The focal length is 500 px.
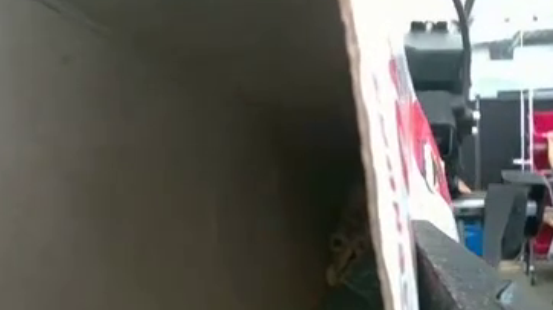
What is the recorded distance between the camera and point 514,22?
12.665ft

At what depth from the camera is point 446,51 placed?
404 mm

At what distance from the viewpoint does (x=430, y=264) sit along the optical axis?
78 mm

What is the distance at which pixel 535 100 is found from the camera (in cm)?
387.8

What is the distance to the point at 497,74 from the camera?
3987 mm
